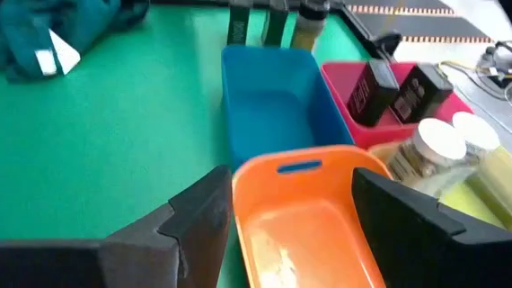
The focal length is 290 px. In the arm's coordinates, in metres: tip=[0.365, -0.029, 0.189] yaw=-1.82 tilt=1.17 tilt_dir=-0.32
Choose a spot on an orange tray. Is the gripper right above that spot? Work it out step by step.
Orange tray: at (301, 207)
Where the gripper would land: below the picture
Error right in the picture ~ 0.054 m
Error up in the picture ~ 0.103 m
Picture right, in the arm's axes = (cos(yaw), sin(yaw)) = (cos(-1.82), sin(-1.82)) = (-0.247, -0.969)
Picture up, in the arm's axes = (-sin(yaw), cos(yaw)) = (0.969, -0.247)
Move = error right * picture right + error up * picture up = 0.054 * (-0.247, -0.969) + 0.103 * (0.969, -0.247) = (0.086, -0.078) m
Target = tip + move = (0.365, -0.029) + (0.086, -0.078) = (0.451, -0.107) m
Length of the move = sqrt(0.086**2 + (-0.078)**2) = 0.116 m
Lined up (within 0.02 m)? 0.116 >= 0.02, so no
